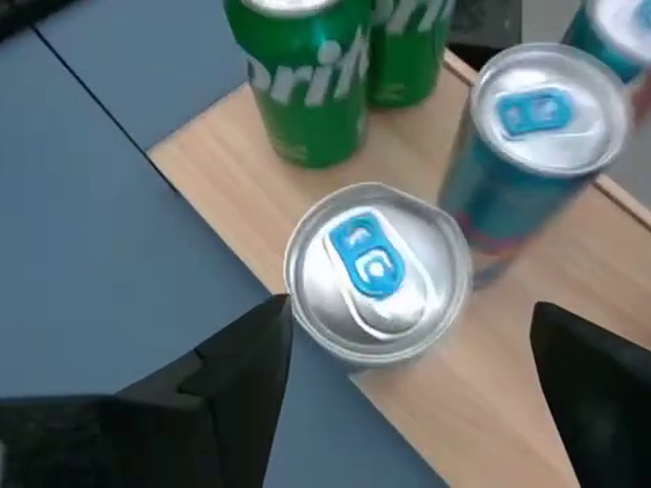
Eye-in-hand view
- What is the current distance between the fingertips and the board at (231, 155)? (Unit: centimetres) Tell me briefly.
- About 21.7cm from the board at (231, 155).
